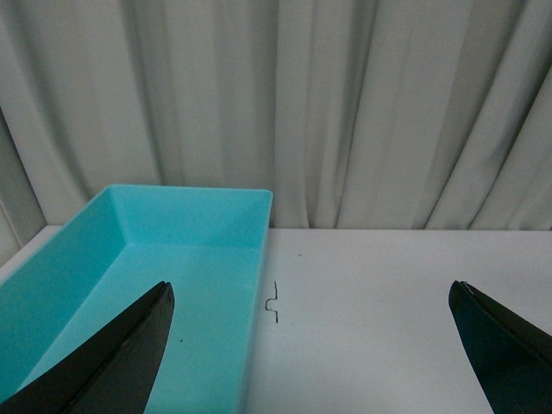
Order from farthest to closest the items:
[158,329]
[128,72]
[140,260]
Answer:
[140,260] > [128,72] > [158,329]

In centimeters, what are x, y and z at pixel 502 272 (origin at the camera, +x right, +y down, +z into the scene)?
(33.5, 8.9, 50.5)

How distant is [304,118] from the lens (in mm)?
468

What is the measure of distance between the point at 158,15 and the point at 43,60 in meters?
0.169

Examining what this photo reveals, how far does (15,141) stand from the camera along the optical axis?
0.503 m

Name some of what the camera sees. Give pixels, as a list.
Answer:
- turquoise bin (216, 203)

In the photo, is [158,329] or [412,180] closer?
[158,329]

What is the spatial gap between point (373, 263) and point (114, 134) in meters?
0.422

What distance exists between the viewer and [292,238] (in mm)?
567

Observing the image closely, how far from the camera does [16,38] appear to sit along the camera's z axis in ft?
1.379

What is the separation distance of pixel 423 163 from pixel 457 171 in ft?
0.193

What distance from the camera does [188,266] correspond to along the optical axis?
49.9cm

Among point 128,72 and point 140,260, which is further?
point 140,260

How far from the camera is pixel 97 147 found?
0.511 metres

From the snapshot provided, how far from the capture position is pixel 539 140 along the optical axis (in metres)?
0.479

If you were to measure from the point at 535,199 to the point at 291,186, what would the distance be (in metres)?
0.391

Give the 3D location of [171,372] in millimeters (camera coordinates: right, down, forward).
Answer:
(-109, 167, 357)

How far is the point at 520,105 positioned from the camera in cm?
46.9
